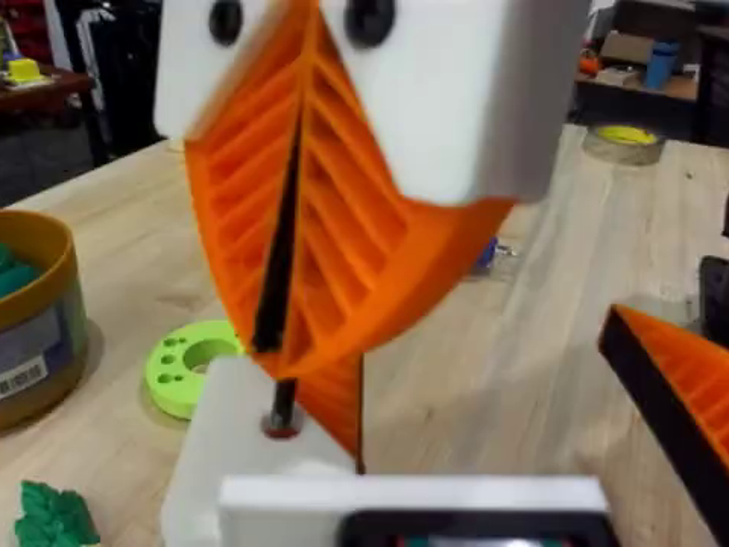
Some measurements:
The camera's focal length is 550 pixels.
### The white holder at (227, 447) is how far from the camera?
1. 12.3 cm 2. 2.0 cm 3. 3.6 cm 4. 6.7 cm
1. 12.3 cm

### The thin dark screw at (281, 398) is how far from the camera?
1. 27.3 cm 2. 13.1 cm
2. 13.1 cm

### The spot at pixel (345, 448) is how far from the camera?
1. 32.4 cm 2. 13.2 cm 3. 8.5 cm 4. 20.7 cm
2. 13.2 cm

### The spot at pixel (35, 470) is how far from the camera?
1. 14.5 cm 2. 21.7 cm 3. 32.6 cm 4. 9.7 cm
3. 32.6 cm

